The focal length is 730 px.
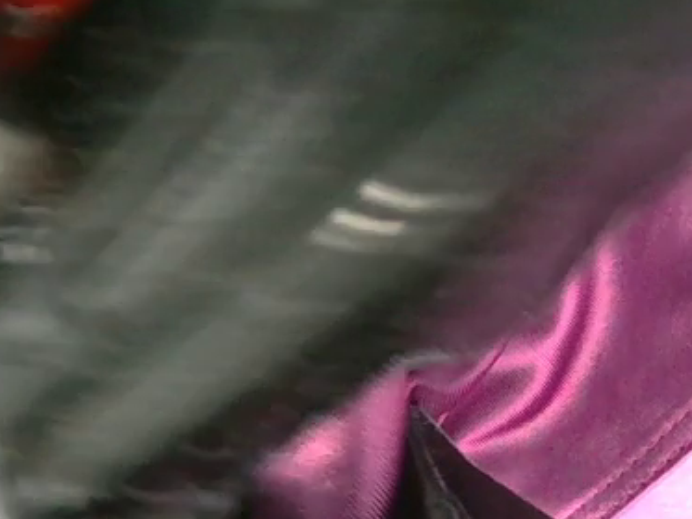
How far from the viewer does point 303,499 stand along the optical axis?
0.334ft

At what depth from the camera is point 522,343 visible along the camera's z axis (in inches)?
4.87

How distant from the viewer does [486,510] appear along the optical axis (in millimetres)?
88

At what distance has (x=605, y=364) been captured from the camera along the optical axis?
0.12 m

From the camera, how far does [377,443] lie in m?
0.11

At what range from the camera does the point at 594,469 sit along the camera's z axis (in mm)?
118

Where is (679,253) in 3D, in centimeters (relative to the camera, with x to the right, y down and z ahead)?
(5.3, -0.1, 11.5)

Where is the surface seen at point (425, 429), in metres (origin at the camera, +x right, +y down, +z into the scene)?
(0.014, 0.029, 0.123)

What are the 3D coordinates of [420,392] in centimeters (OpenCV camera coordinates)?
(1.3, 2.3, 12.4)

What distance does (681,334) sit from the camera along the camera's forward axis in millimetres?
113

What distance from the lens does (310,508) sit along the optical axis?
0.10 m

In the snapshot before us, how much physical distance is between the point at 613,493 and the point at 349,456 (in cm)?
4.7

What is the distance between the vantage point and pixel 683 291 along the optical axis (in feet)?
0.37
